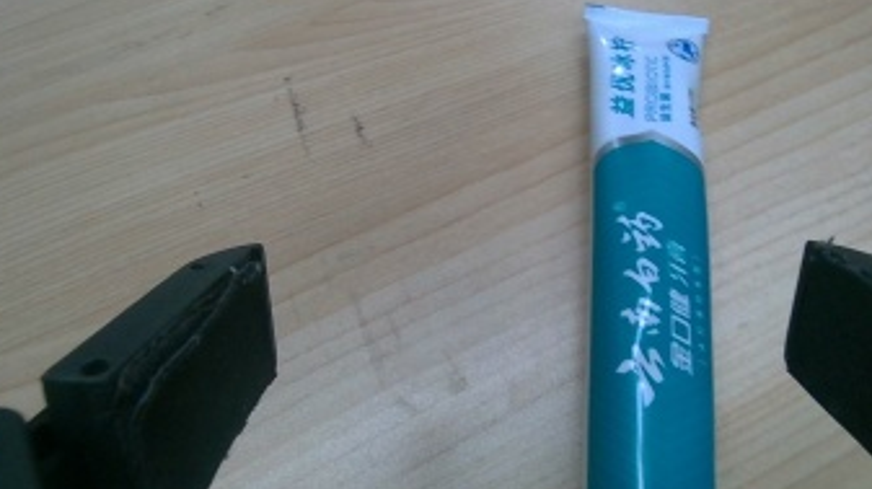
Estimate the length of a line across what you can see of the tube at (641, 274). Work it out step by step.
True size ≈ 3.2 cm
Edges: (591, 274), (707, 274)
Size in pixels = 707 − 591 = 116 px
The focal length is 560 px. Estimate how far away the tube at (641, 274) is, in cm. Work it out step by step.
Depth = focal length × true size ÷ size in pixels = 560 × 3.2 ÷ 116 = 15.4 cm
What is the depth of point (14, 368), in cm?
18.3
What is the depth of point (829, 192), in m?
0.183
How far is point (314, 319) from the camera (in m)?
0.181
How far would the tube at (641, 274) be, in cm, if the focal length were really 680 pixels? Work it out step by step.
Depth = focal length × true size ÷ size in pixels = 680 × 3.2 ÷ 116 = 18.8 cm
